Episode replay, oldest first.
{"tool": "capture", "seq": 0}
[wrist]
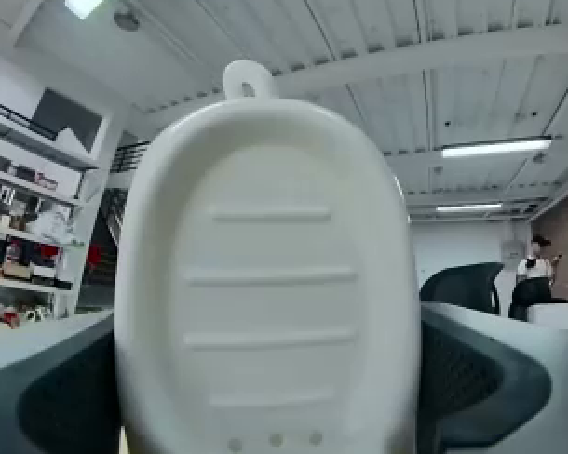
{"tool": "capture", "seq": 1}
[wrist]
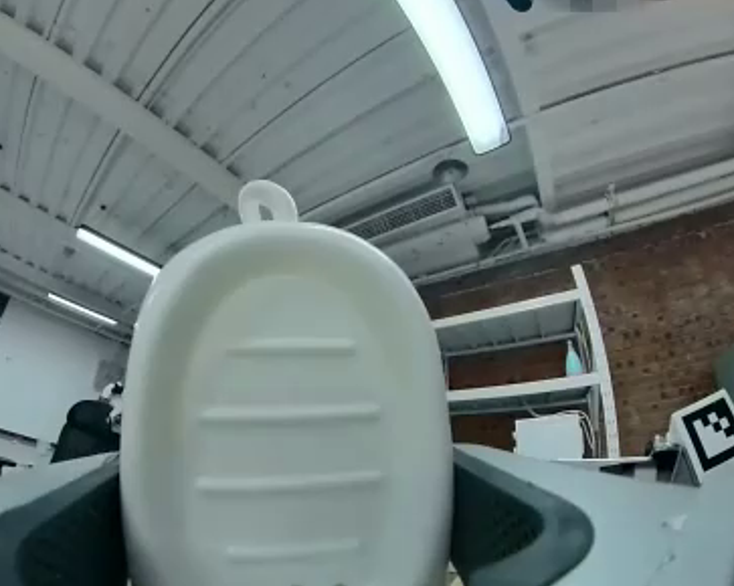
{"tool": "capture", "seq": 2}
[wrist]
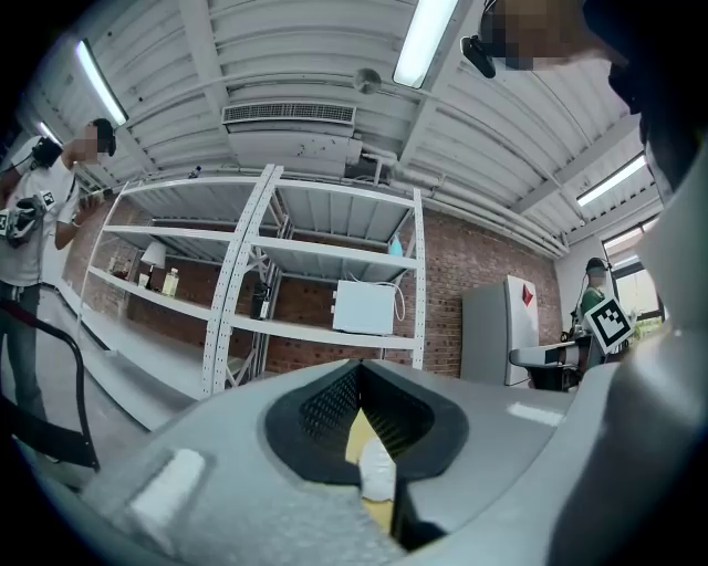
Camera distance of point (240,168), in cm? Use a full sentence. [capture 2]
The distance between the lens and point (240,168) is 143 cm.
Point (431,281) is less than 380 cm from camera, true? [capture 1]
Yes
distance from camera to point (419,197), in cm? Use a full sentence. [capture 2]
Point (419,197) is at a depth of 100 cm.
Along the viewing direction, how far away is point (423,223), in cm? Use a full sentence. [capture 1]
From where the picture was taken, point (423,223) is about 217 cm away.
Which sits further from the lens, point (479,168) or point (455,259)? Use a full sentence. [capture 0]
For point (455,259) versus point (479,168), the deeper object is point (455,259).
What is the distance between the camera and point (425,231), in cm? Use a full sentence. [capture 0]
The distance between the lens and point (425,231) is 598 cm.
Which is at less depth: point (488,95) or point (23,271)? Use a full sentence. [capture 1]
Comparing point (488,95) and point (23,271), the smaller distance from the camera belongs to point (488,95).
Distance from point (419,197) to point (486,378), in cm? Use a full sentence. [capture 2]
The vector from point (486,378) to point (419,197) has a length of 150 cm.
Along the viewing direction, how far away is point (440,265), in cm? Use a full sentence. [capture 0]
Point (440,265) appears at a camera distance of 576 cm.
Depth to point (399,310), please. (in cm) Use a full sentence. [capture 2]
The range from the camera to point (399,310) is 147 cm.
